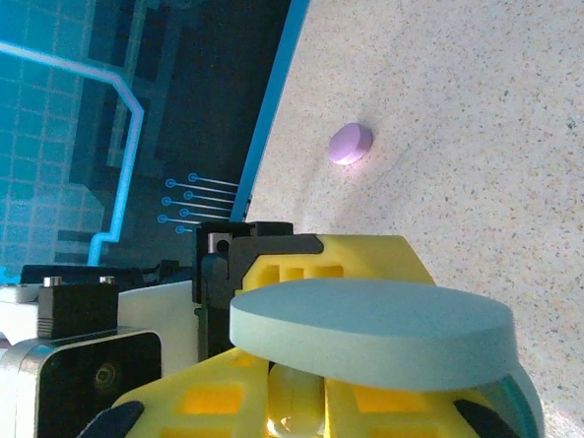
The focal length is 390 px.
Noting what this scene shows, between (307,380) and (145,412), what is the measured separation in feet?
0.117

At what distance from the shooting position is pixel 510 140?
32.7 centimetres

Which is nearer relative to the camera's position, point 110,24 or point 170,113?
point 110,24

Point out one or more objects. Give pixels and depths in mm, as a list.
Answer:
- lid (368, 332): 60 mm
- earbud (297, 410): 82 mm

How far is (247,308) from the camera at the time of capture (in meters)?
0.079

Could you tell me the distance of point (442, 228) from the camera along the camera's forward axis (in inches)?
14.64

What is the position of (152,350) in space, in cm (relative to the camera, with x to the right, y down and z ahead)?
(-4.7, 4.5, 13.0)

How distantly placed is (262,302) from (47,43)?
0.651 metres

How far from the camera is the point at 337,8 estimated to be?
55.8 centimetres

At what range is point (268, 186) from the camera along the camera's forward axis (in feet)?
2.185

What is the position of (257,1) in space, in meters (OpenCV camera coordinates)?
(-0.060, -0.382, 0.670)

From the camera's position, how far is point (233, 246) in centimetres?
13.7

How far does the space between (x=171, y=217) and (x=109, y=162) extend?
5.97 inches

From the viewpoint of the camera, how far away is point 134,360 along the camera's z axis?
124 mm

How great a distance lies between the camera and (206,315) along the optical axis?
149 mm

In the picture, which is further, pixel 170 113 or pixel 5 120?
pixel 170 113

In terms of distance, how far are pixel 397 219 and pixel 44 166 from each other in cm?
55.6
